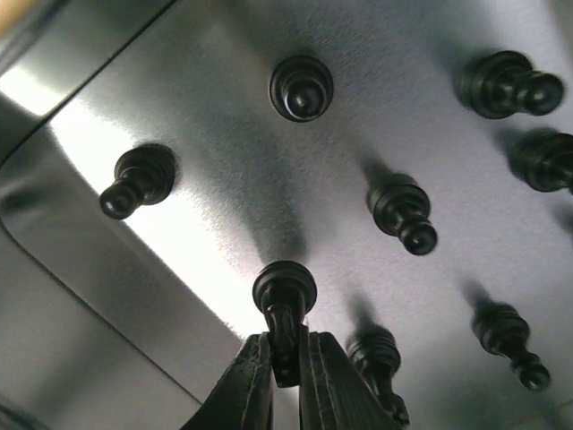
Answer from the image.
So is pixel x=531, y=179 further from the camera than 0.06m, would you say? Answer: Yep.
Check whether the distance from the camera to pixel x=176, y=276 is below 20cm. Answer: Yep.
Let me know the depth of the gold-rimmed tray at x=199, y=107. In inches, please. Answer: 3.9
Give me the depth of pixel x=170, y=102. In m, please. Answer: 0.098
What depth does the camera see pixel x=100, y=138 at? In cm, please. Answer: 10.2
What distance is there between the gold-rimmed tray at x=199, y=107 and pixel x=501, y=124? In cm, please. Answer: 7.9
